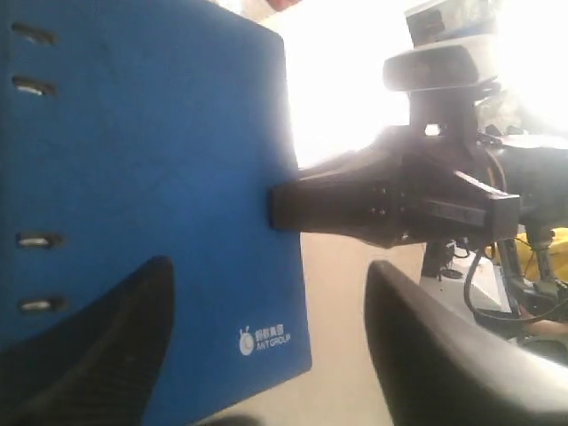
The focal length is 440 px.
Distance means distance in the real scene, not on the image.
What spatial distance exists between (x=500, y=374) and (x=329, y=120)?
0.43m

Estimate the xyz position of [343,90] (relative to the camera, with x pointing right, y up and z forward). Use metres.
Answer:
(0.079, 0.131, 0.558)

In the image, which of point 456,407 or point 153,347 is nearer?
point 456,407

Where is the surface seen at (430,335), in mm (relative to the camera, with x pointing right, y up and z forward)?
(28, -27, 84)

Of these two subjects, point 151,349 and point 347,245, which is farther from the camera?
point 347,245

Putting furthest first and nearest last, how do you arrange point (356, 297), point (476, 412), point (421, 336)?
point (356, 297)
point (421, 336)
point (476, 412)

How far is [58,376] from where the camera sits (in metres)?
0.06

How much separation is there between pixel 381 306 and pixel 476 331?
3.0cm

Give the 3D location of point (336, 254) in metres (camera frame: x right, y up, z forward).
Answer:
(0.050, -0.056, 0.401)

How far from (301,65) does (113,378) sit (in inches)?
16.00

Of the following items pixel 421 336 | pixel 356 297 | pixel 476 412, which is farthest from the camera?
pixel 356 297

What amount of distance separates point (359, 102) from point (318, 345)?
380mm

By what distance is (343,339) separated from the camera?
36.3 centimetres

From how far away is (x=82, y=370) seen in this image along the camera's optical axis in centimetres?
6.5

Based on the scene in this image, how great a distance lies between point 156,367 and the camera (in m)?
0.11

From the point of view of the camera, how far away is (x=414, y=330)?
0.09 m

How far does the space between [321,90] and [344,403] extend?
311 millimetres

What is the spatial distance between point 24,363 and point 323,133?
40.5cm

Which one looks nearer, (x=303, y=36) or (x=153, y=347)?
(x=153, y=347)

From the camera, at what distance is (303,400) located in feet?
0.94

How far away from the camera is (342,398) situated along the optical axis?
334mm

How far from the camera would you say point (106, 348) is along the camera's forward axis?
7.5cm

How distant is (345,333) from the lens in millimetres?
372
